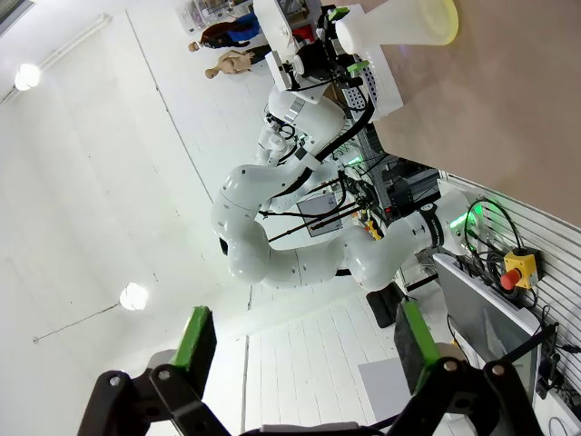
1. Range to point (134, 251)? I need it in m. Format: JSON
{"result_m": 4.603}
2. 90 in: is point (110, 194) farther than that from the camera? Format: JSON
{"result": true}
